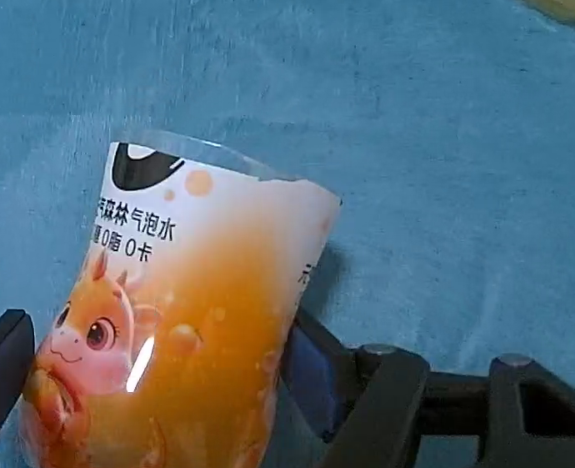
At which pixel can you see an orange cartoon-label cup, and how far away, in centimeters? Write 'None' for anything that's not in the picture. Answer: (174, 319), 10.8 centimeters
